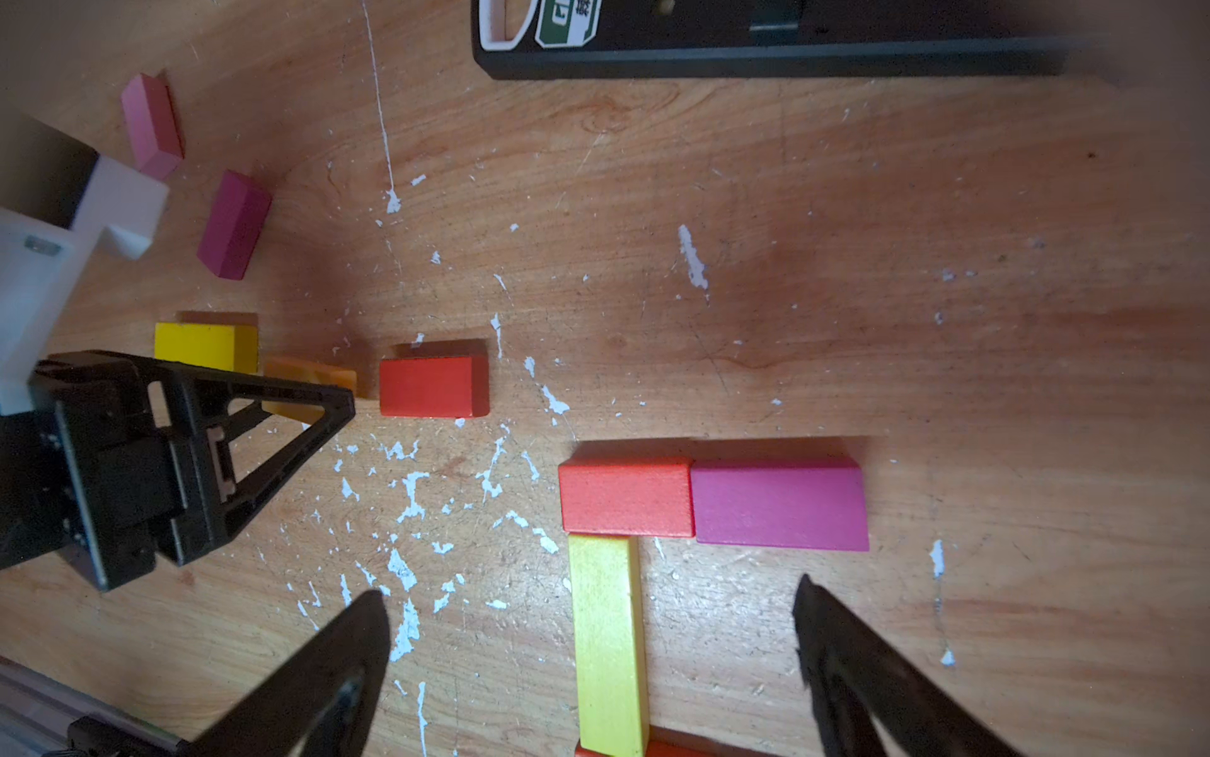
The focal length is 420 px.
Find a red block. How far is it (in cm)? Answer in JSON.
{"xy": [624, 498], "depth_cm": 18.2}
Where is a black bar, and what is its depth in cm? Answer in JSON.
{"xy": [767, 55], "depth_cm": 16.2}
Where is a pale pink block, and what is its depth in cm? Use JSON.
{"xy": [150, 125], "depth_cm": 30.7}
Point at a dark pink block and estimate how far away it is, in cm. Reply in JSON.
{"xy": [233, 224], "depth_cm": 27.4}
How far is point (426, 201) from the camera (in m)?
0.238
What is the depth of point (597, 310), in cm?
20.2
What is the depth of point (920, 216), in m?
0.156
